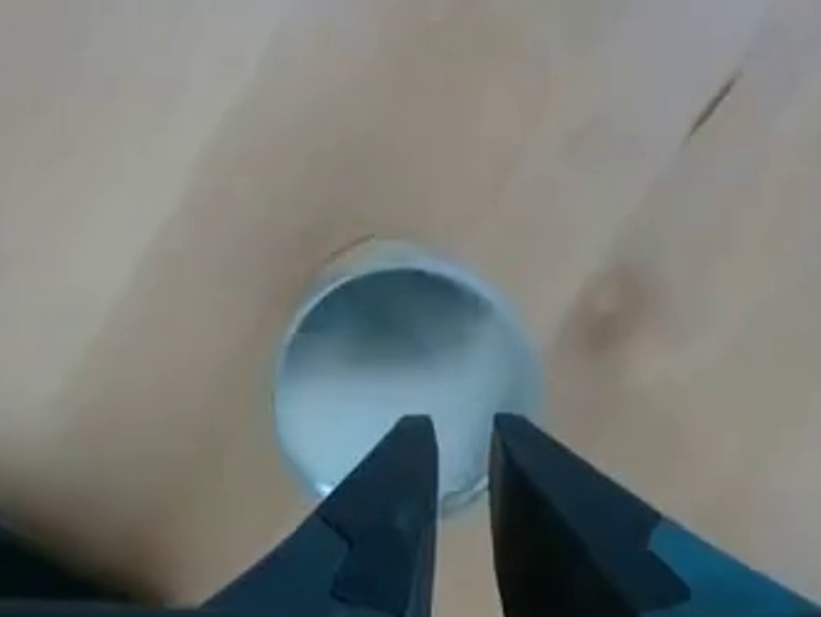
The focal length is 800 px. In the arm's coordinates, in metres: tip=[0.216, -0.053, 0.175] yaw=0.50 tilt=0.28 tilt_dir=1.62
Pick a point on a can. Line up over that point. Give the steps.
Can: pixel (400, 368)
Where the gripper would land: (379, 351)
Offset right in the image ≈ 0.006 m
Offset up in the image ≈ -0.004 m
Image right, in the arm's axes = (cos(yaw), sin(yaw)) = (cos(0.50), sin(0.50)) = (0.878, 0.479)
Image up, in the arm's axes = (-sin(yaw), cos(yaw)) = (-0.479, 0.878)
Move = offset right × image right + offset up × image up = 0.006 × (0.878, 0.479) + (-0.004) × (-0.479, 0.878) = (0.007, -0.001) m
Target = tip + move = (0.216, -0.053) + (0.007, -0.001) = (0.223, -0.054) m
Distance to move = √(0.007² + (-0.001)²) = 0.007 m
Lined up before the move (within 0.02 m)? 0.007 < 0.02, so yes
